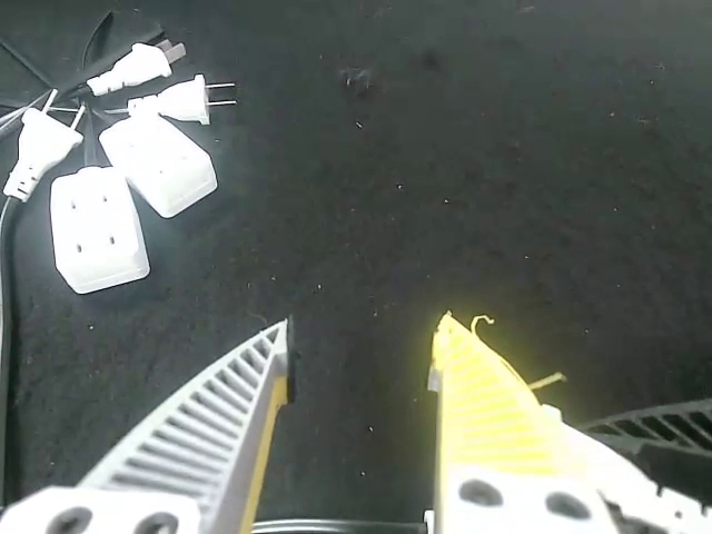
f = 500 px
the camera and the spot at pixel (155,364) less than 40 cm apart? Write 1 for yes and 0 for no.
1
Could you estimate how far the spot at pixel (481,146) is from the camera?
Approximately 27.0 cm
Range to the spot at pixel (61,374)?
Approximately 19.1 cm
Tell me how far into the scene the spot at pixel (694,279) sits, measured from the camera.
Approximately 23.4 cm
quick q: the spot at pixel (613,175) under 10 cm from the cam? Write 1 for yes and 0 for no.
0
